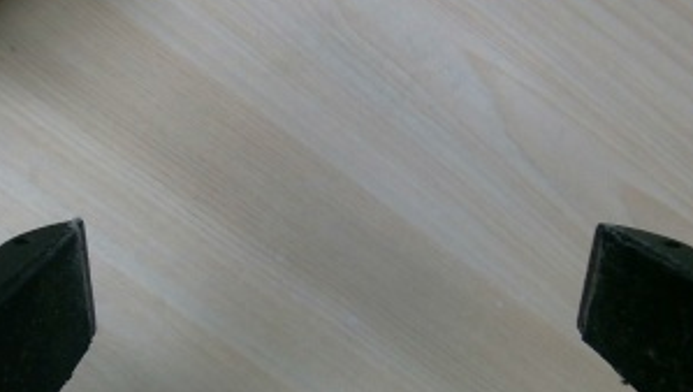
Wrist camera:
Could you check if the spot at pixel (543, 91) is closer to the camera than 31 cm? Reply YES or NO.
YES
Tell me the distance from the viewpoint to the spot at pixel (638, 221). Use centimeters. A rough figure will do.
23 cm
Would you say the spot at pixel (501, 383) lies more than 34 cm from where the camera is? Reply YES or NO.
NO
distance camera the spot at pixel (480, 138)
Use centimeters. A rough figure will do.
22 cm
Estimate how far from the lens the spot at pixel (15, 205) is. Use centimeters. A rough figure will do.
18 cm
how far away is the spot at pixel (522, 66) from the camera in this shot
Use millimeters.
219 mm
